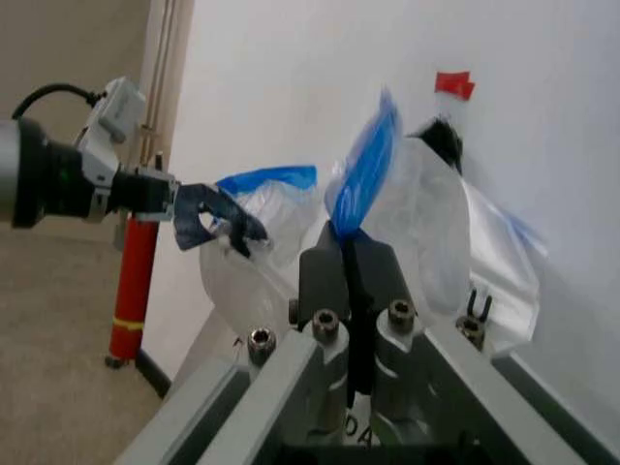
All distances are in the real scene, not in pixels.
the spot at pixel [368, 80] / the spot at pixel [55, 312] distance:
1227 millimetres
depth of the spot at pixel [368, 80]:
585 millimetres
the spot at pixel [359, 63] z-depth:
598 millimetres
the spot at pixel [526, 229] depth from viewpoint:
430 millimetres
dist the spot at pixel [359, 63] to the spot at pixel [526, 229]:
355 millimetres
